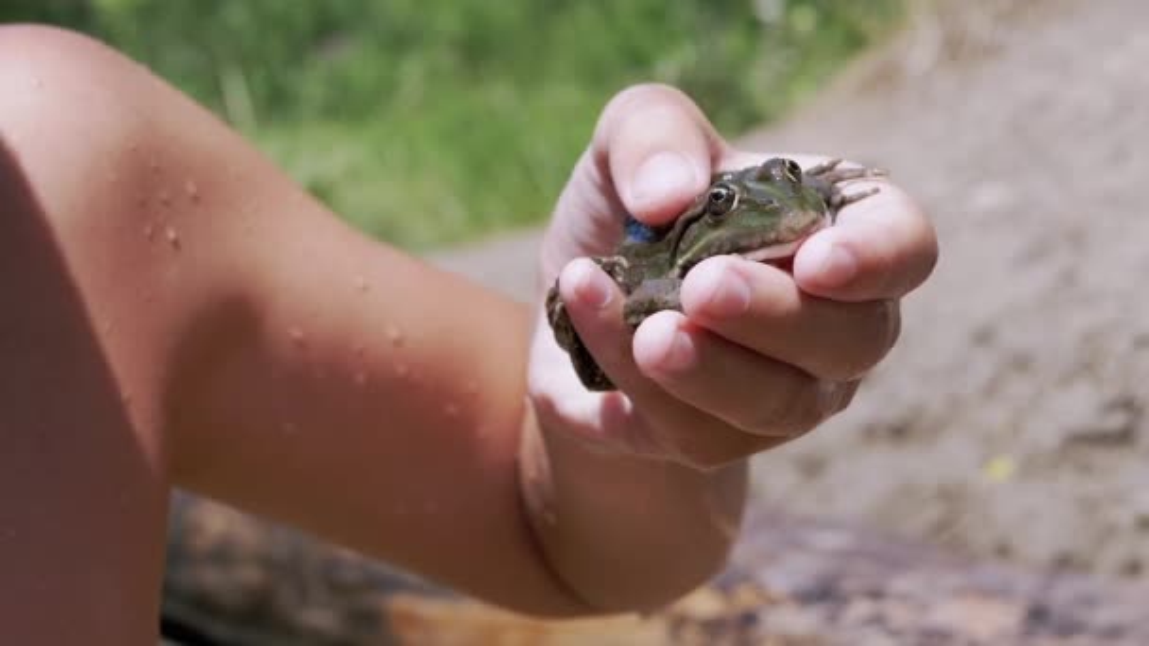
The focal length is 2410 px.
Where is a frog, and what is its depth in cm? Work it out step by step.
Location: (707, 233)
Endpoints: (552, 331), (877, 169)
Apparent span = √((877 - 552)² + (331 - 169)²) = 363 px
Actual span ≈ 7.2 cm
Distance from the camera = focal length · actual span / apparent span = 2410 · 7.2 / 363 = 47.8 cm
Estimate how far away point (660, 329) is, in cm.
43.6
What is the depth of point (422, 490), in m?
0.614
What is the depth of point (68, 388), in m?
0.518
